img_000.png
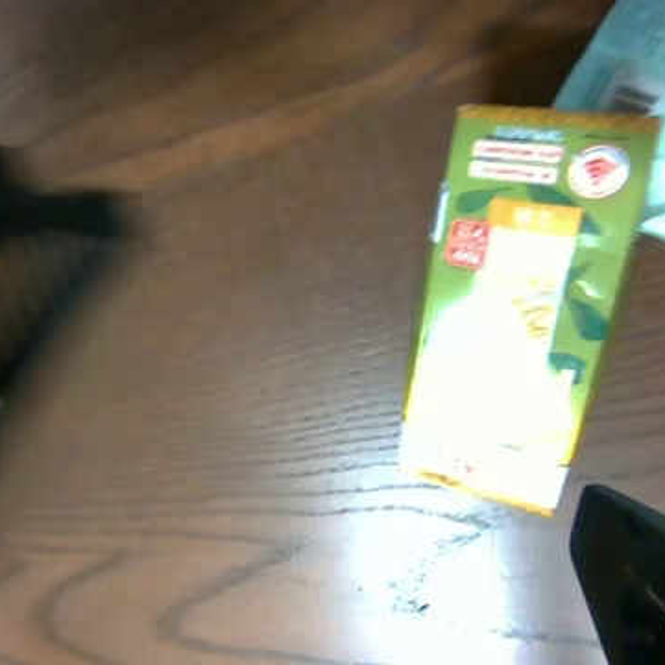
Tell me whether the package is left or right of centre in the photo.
right
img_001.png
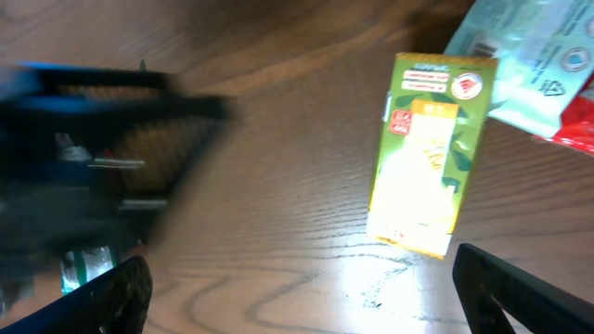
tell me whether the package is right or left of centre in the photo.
right
